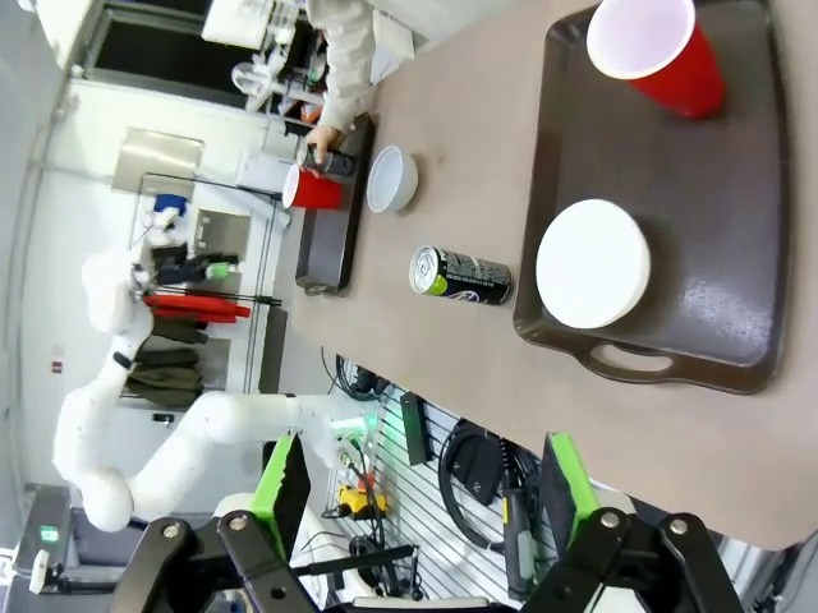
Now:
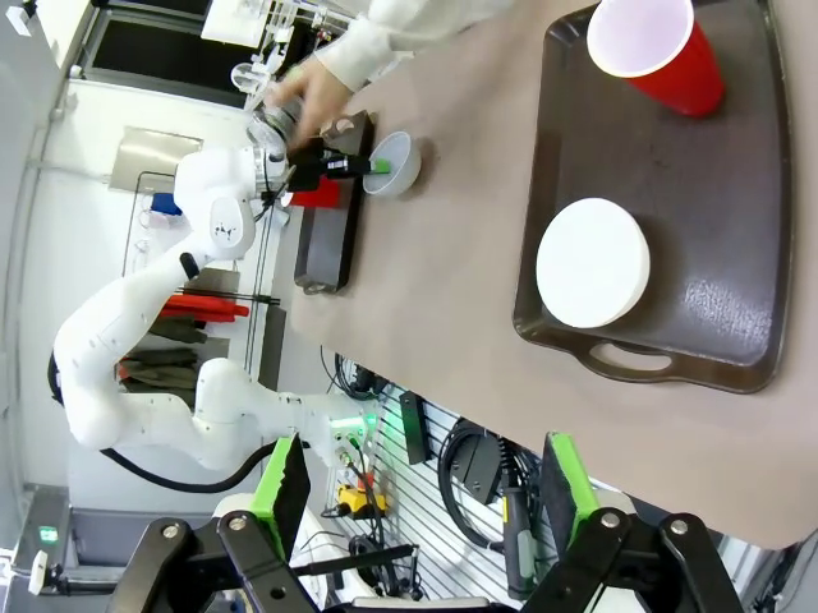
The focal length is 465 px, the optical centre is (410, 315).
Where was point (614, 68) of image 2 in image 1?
[614, 70]
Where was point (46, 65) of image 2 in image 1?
[47, 65]
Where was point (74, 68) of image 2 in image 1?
[76, 68]
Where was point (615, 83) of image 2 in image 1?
[615, 84]
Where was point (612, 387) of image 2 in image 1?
[613, 388]
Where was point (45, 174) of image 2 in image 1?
[47, 174]
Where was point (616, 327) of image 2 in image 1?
[616, 328]
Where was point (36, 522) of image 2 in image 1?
[37, 522]
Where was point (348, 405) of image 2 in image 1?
[349, 406]
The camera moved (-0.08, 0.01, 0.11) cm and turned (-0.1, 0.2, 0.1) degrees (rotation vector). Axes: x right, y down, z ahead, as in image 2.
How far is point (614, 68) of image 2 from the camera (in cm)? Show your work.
In image 1: (614, 70)
Lens distortion: too large to triangulate
Depth by eye: about 30.0 cm
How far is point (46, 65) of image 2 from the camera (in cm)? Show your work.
In image 1: (47, 65)
Lens distortion: too large to triangulate
Depth by eye: about 285.8 cm
